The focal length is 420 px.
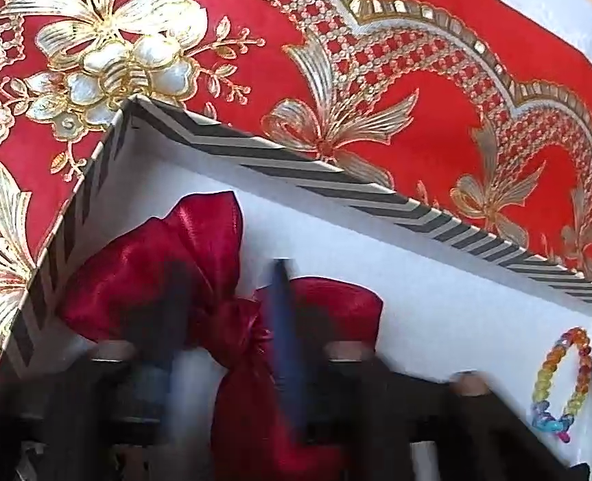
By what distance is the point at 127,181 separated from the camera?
5.46 inches

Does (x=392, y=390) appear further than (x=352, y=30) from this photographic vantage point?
No

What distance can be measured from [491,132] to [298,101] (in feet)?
0.37

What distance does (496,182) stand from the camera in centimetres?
22.3

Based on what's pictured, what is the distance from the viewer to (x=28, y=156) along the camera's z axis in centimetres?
13.5

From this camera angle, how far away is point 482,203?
0.727ft

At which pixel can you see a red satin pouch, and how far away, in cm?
(210, 244), 13.0 cm

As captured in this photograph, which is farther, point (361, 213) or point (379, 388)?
point (361, 213)

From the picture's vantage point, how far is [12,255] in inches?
4.96

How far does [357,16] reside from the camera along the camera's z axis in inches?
7.23

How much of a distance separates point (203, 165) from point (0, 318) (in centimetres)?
9.3

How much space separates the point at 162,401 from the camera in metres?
0.07

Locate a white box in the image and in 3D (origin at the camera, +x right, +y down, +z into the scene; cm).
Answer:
(421, 294), at (5.7, 2.5, 18.7)

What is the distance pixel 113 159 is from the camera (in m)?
0.12

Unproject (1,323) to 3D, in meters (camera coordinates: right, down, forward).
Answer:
(-0.099, 0.033, 0.119)

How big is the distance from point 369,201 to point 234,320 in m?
0.07

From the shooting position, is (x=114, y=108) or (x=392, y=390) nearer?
(x=392, y=390)

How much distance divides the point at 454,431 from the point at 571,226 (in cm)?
24.9

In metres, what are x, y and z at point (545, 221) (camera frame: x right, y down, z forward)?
(0.164, -0.005, 0.243)

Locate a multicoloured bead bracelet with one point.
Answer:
(563, 381)
